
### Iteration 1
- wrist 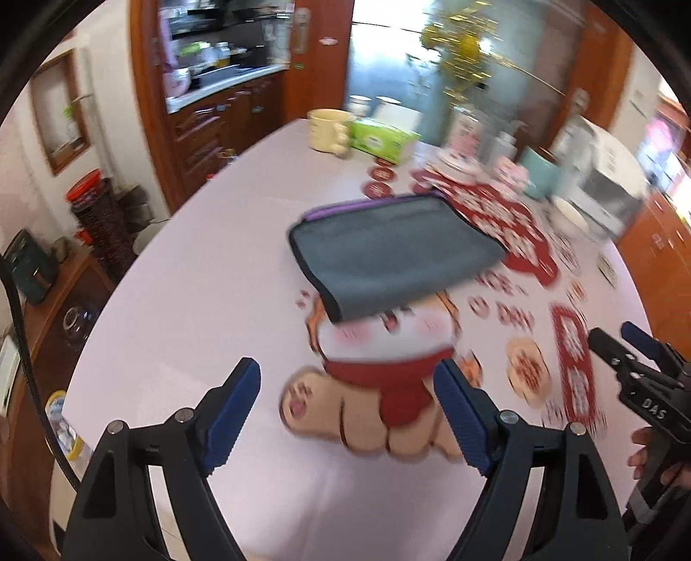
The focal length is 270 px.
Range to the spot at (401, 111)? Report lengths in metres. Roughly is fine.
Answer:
0.49
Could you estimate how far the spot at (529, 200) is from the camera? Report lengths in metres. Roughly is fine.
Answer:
0.55
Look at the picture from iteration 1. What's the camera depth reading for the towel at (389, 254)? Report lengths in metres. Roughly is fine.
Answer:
0.34

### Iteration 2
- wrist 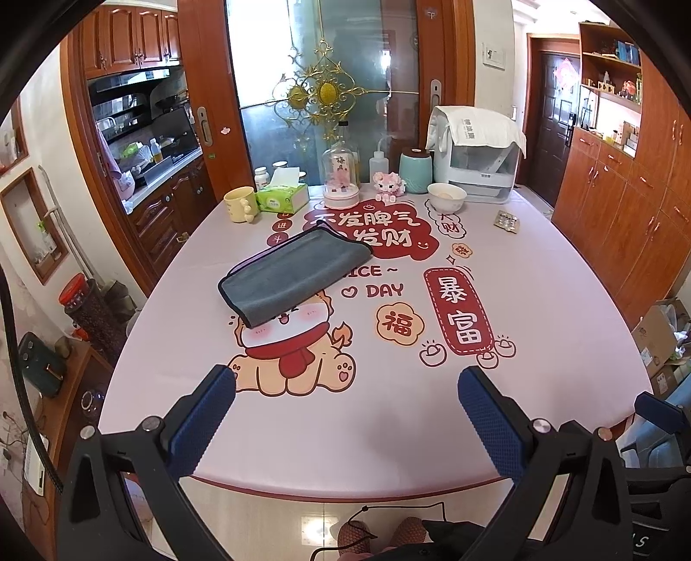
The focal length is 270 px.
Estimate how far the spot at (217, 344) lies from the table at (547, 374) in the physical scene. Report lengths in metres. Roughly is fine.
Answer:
0.58
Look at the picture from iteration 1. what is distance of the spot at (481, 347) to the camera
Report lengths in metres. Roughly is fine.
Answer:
0.29
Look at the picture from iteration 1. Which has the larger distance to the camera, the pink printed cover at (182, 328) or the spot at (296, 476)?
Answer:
pink printed cover at (182, 328)
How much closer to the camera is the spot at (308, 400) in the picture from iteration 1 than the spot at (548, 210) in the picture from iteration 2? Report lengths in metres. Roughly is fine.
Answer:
2.04
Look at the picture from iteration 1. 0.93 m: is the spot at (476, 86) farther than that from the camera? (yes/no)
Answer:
no
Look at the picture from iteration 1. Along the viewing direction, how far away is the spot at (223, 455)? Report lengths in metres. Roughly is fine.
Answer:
0.07
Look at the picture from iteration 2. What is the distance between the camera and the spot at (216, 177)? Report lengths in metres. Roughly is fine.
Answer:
0.89
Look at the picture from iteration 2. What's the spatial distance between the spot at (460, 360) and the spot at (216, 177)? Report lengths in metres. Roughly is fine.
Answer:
1.02
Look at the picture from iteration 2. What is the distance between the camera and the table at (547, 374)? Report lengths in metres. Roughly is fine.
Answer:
0.34
